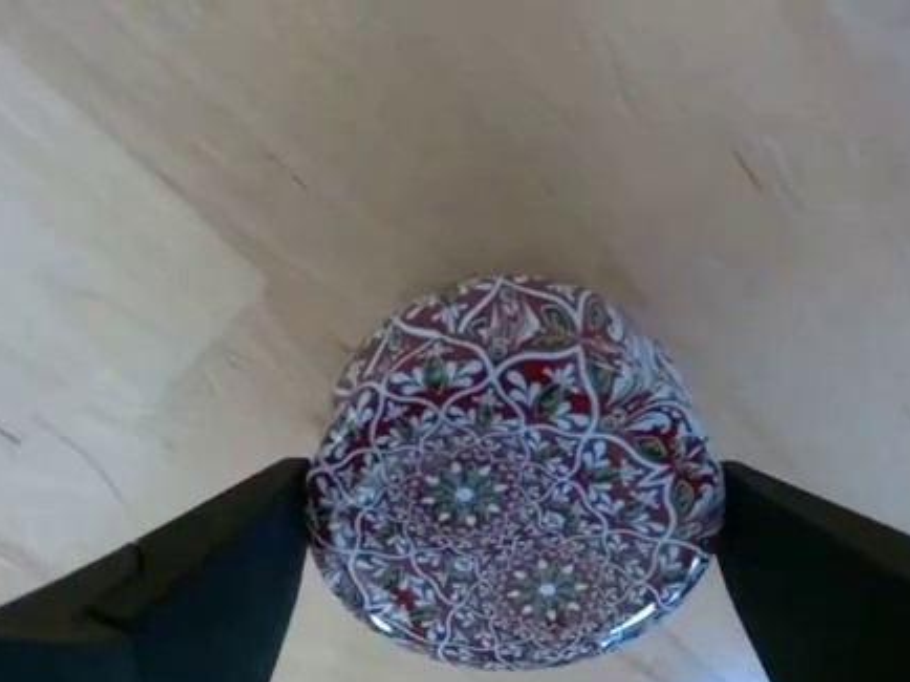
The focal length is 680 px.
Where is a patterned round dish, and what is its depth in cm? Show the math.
Position in the image: (514, 473)
Edge pixels: (309, 474), (722, 474)
Size in the image = 722 − 309 = 413 px
True size ≈ 5.7 cm
Depth = focal length × true size / size in the image = 680 × 5.7 / 413 = 9.4 cm
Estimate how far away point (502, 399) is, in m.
0.09
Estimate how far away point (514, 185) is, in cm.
11.2
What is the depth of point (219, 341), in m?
0.13
